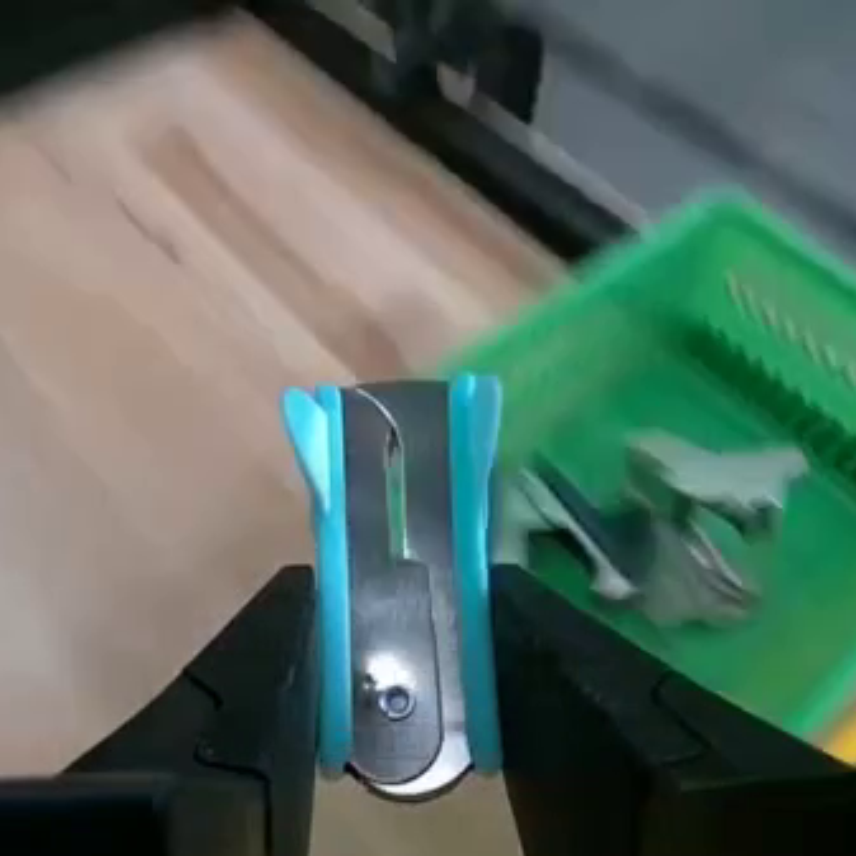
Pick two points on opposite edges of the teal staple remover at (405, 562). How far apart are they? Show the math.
True size ≈ 5.3 cm
Edge pixels: (389, 381), (426, 798)
Size in pixels = √((426 − 389)² + (798 − 381)²) = 419 px
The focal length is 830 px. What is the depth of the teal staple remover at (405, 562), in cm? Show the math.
Depth = focal length × true size / size in pixels = 830 × 5.3 / 419 = 10.5 cm
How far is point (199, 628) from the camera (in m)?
0.234
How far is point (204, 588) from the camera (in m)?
0.241
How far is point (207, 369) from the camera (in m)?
0.286
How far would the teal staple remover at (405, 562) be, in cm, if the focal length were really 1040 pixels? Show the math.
Depth = focal length × true size / size in pixels = 1040 × 5.3 / 419 = 13.2 cm
